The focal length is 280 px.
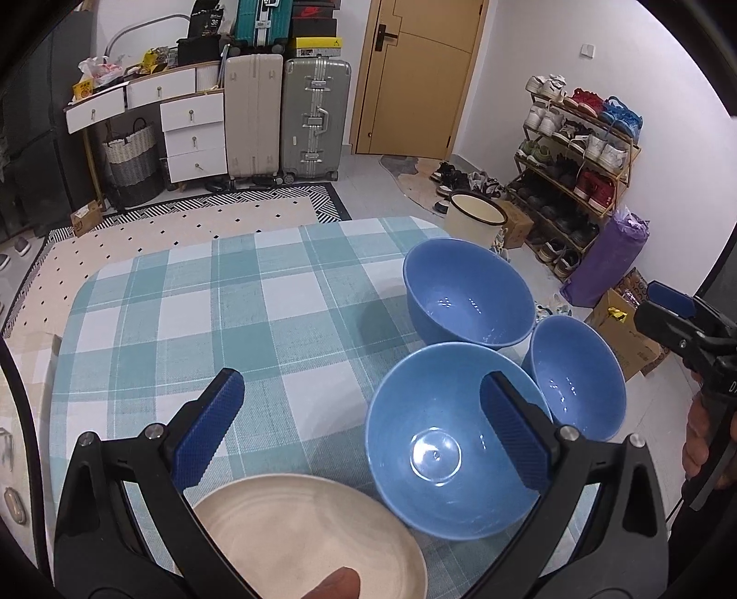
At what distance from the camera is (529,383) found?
0.825ft

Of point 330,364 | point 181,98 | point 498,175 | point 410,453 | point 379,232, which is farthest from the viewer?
point 498,175

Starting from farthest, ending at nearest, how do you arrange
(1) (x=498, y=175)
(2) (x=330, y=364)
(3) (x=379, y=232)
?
(1) (x=498, y=175) → (3) (x=379, y=232) → (2) (x=330, y=364)

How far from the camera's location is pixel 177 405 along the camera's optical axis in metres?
0.279

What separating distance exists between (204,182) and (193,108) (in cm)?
59.3

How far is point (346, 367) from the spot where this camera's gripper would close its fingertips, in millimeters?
245

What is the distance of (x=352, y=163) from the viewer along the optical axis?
2231mm

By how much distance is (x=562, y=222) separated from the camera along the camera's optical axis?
1497 mm

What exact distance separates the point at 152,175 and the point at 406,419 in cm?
222.0

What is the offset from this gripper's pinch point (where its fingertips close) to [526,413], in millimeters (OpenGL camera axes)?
(55, -6, 57)

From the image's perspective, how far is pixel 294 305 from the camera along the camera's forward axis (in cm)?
42.6

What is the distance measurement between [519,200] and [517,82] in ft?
3.699

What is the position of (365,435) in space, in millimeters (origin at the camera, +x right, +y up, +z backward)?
(5, -114, -200)

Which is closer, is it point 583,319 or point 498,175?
point 583,319

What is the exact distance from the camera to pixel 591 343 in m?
0.322

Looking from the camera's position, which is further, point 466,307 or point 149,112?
point 149,112

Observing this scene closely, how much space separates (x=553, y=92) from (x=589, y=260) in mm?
1122

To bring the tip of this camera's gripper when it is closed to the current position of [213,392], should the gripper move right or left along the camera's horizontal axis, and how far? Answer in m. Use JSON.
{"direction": "left", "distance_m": 0.051}

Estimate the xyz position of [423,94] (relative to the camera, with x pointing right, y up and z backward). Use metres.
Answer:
(0.586, 1.786, -2.113)

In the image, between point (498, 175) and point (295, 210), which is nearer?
point (295, 210)

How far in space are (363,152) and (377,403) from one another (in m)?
2.595

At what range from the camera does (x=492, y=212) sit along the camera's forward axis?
1.322 m

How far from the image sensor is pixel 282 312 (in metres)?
0.413

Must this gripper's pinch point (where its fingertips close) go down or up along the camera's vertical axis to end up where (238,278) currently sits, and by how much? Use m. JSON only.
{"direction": "up", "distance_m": 0.052}

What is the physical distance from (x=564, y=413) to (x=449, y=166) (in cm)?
235.6

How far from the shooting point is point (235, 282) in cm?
44.1

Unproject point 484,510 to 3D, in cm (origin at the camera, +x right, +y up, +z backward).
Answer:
(12.3, -21.7, -19.2)
